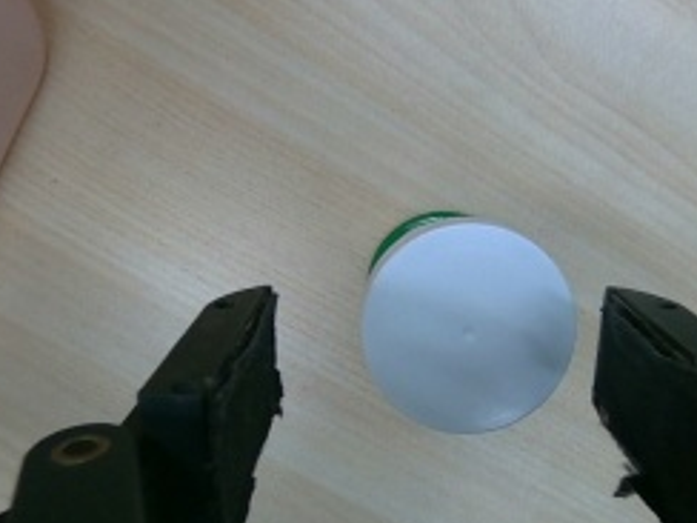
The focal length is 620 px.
Seen from the camera, the point at x=312, y=510 lies at a depth of 17.6 cm.
Depth-wise, the point at x=187, y=44 exceeds the cap near x=469, y=327 by 5.1 cm.
The 3D distance between the point at x=187, y=44 and the point at x=275, y=164 comes to 3.7 cm.
From the lens, the point at x=275, y=164 is about 16.5 cm away.
The real-world distance between the point at x=258, y=112 and the point at x=398, y=215 is approximately 4.5 cm.
From where the picture was taken, the point at x=598, y=47 is about 15.7 cm away.
The point at x=258, y=112 sits 16.4 cm from the camera.
